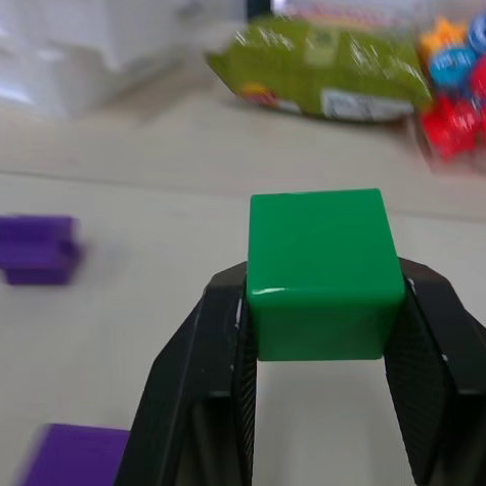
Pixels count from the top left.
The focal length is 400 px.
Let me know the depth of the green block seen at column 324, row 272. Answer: Measured from the camera, the green block seen at column 324, row 272 is 7.5 centimetres away.
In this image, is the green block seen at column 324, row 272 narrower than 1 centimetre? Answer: no
